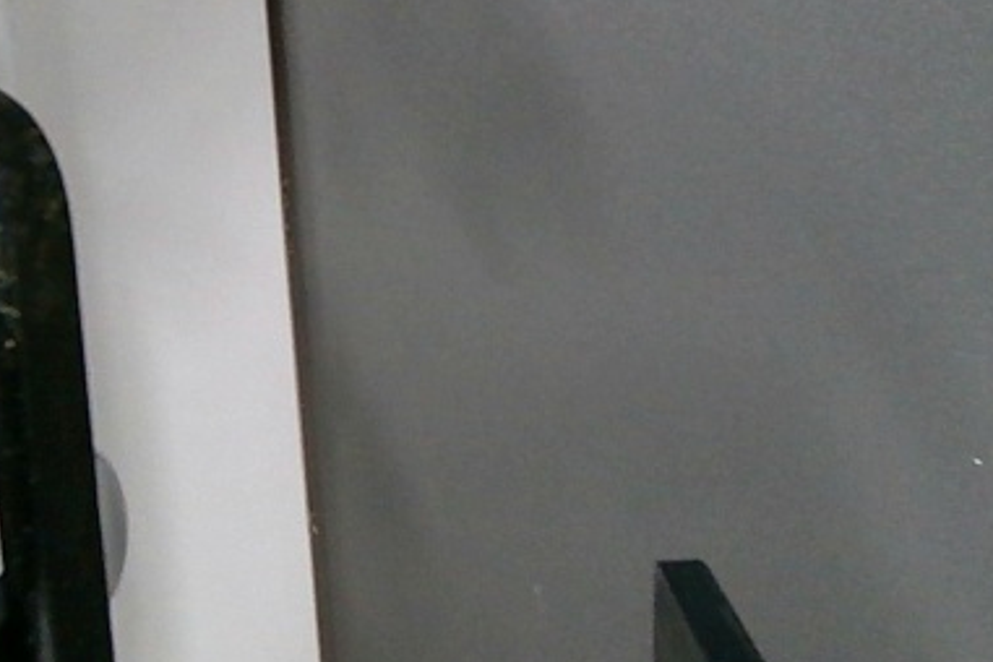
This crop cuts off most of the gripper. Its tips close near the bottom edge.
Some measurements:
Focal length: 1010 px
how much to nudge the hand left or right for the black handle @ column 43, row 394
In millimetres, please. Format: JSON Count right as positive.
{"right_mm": -35}
